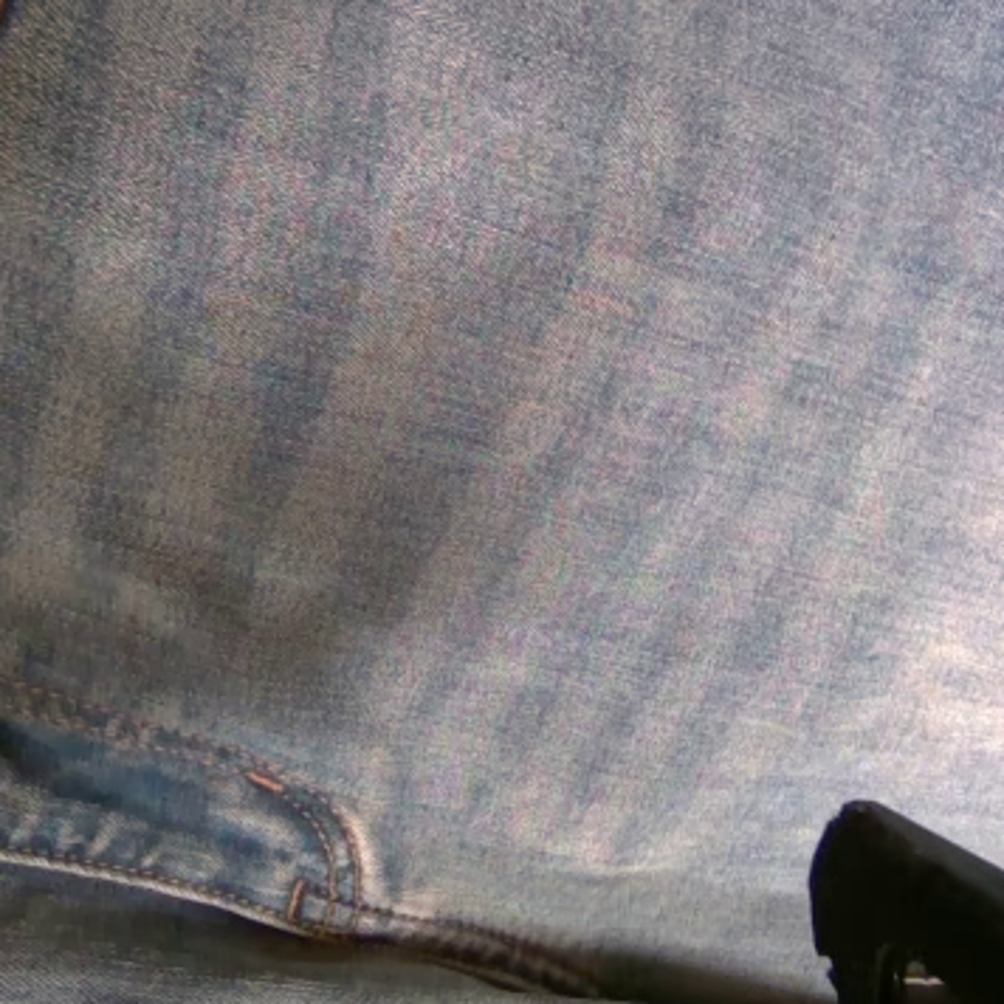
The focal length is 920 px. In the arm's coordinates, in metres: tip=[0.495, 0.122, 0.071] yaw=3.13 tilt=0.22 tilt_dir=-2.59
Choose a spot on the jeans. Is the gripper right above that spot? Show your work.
Jeans: pixel (427, 449)
Spot straight below the gripper: (312, 559)
Gap right in the picture ≈ 0.021 m
Gap up in the picture ≈ 0.020 m
Picture right, in the arm's axes = (cos(yaw), sin(yaw)) = (cos(3.13), sin(3.13)) = (-1.000, 0.012)
Picture up, in the arm's axes = (-sin(yaw), cos(yaw)) = (-0.012, -1.000)
Move = gap right · picture right + gap up · picture up = 0.021 · (-1.000, 0.012) + 0.020 · (-0.012, -1.000) = (-0.021, -0.020) m
Goal = tip + move = (0.495, 0.122) + (-0.021, -0.020) = (0.474, 0.102) m
Distance to move = √((-0.021)² + (-0.020)²) = 0.029 m
Lined up (within 0.02 m)? 0.029 ≥ 0.02, so no
